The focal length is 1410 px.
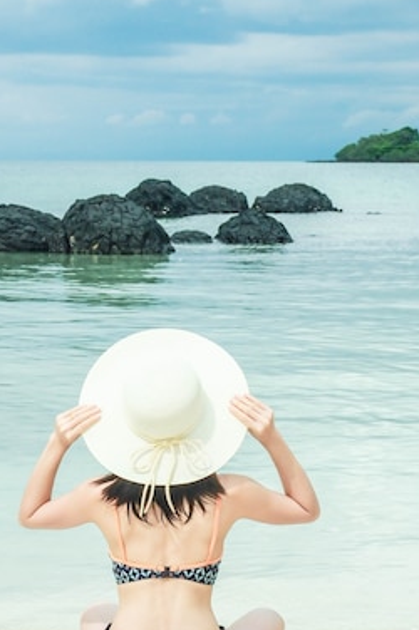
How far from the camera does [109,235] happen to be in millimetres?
26333

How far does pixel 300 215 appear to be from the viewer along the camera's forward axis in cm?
4846

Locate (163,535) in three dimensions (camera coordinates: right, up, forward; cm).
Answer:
(-14, -65, 419)

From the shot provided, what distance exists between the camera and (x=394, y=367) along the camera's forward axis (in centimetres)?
1405

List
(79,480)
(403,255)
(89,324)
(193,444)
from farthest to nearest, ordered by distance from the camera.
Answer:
(403,255) → (89,324) → (79,480) → (193,444)

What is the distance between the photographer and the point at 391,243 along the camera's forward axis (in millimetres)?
34834

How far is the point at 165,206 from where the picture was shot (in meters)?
44.7

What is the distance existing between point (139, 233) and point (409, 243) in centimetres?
1081

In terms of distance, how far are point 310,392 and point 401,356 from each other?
2633 mm

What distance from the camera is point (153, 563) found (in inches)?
165

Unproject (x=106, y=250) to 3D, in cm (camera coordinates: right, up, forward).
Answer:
(-192, 120, 2627)

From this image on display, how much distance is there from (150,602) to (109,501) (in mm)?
320

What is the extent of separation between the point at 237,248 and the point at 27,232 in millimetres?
4858

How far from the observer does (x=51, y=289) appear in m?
20.7

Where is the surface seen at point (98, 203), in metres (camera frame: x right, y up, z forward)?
(-2.11, 2.11, 26.63)

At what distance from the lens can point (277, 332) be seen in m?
16.8

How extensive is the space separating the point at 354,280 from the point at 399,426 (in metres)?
12.9

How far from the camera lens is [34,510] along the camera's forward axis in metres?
4.28

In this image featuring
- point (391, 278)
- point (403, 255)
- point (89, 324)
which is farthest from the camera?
point (403, 255)

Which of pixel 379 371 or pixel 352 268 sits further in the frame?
pixel 352 268

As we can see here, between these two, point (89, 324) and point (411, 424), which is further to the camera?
point (89, 324)

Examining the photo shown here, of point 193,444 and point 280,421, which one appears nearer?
point 193,444

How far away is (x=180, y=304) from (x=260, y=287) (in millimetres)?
2545
